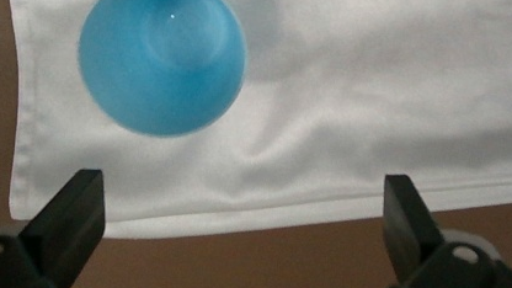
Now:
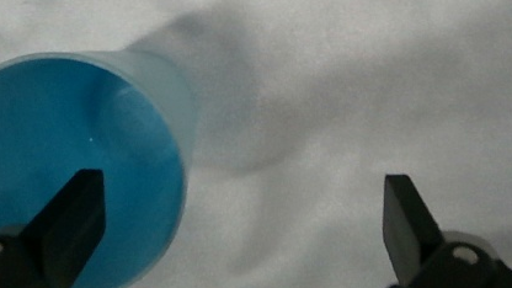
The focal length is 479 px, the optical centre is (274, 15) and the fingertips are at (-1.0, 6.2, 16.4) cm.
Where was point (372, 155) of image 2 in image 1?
[356, 78]
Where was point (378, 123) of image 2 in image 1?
[362, 55]
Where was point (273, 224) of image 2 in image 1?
[280, 121]
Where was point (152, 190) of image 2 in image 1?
[193, 88]
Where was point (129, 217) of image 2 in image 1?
[176, 106]
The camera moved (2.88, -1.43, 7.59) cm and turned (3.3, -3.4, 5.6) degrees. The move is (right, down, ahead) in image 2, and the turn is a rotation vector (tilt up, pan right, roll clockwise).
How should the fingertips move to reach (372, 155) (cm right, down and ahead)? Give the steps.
Same point in image 1: (356, 78)
Lens distortion: small
Corrected for the turn = (356, 78) rotated by (-3.3, 3.4, -5.6) degrees = (394, 97)
Parallax in y = 97 - 155 = -58 px
Pixels from centre = 97 - 15 = 82 px
Depth = (focal length * move down - pixels from centre * move ahead) / parallax = (479 * (-1.43) - 82 * 7.59) / (-58) = (-684.97 - 622.38) / (-58) = -1307.35 / (-58) = 22.5 cm
Right of the camera = (x - centre x) * depth / focal length = (372 - 274) * 22.5 / 479 = 4.6 cm
Down from the camera = (y - centre y) * depth / focal length = (155 - 15) * 22.5 / 479 = 6.6 cm
From the fingertips = (right, down, depth) - fingertips = (4.6, 6.6, 22.5) - (-1.0, 6.2, 16.4) = (5.6, 0.4, 6.1) cm
Would closing now pinch that exact spot? no
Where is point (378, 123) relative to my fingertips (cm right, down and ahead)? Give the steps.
Same point in image 1: (362, 55)
Lens distortion: small
Corrected for the turn = (362, 55) rotated by (-3.3, 3.4, -5.6) degrees = (397, 73)
Parallax in y = 73 - 123 = -50 px
Pixels from centre = 73 - 15 = 58 px
Depth = (focal length * move down - pixels from centre * move ahead) / parallax = (479 * (-1.43) - 58 * 7.59) / (-50) = (-684.97 - 440.22) / (-50) = -1125.19 / (-50) = 22.5 cm
Right of the camera = (x - centre x) * depth / focal length = (378 - 274) * 22.5 / 479 = 4.9 cm
Down from the camera = (y - centre y) * depth / focal length = (123 - 15) * 22.5 / 479 = 5.1 cm
From the fingertips = (right, down, depth) - fingertips = (4.9, 5.1, 22.5) - (-1.0, 6.2, 16.4) = (5.9, -1.1, 6.1) cm
Would closing now pinch that exact spot? no
